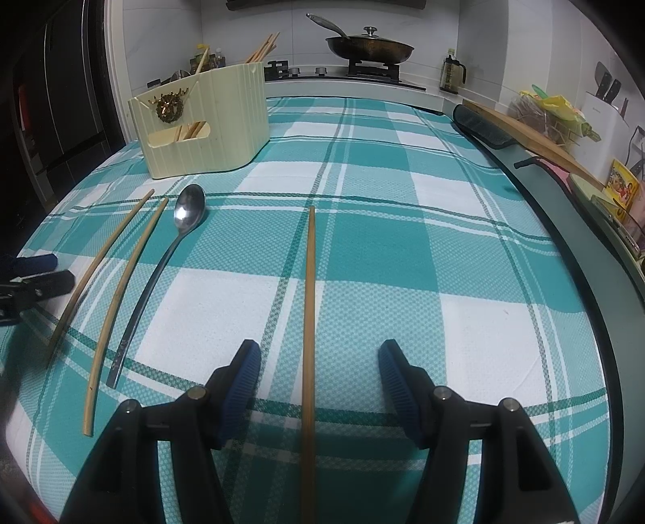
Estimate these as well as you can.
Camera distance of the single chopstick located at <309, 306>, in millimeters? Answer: 140 millimetres.
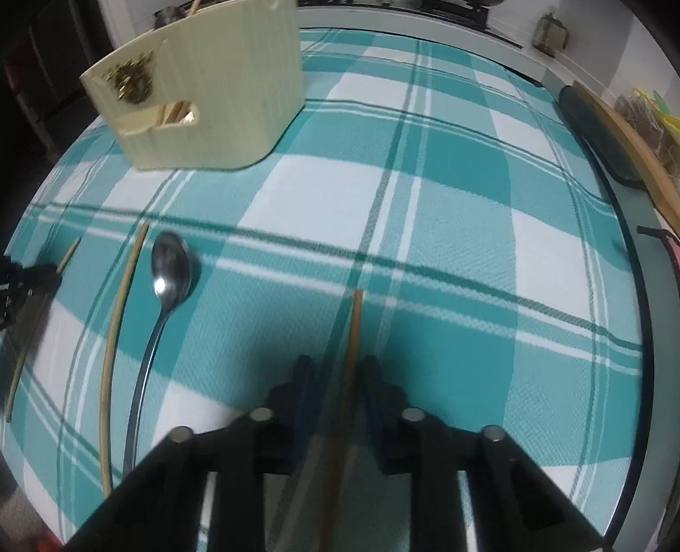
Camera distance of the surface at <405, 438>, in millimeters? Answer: 69 millimetres.
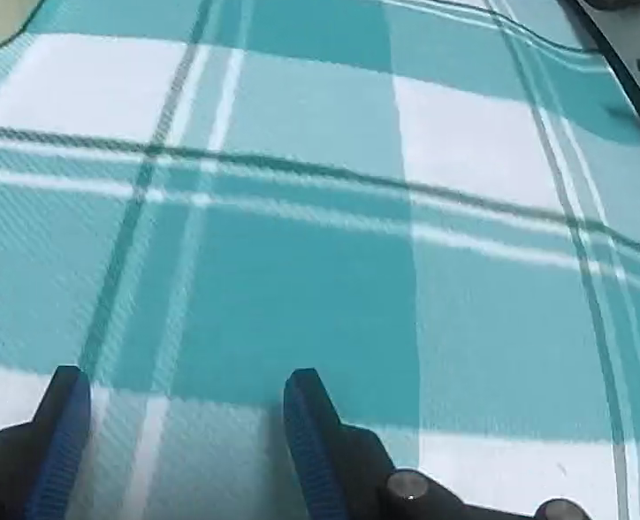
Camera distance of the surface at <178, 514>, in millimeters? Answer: 126 millimetres.
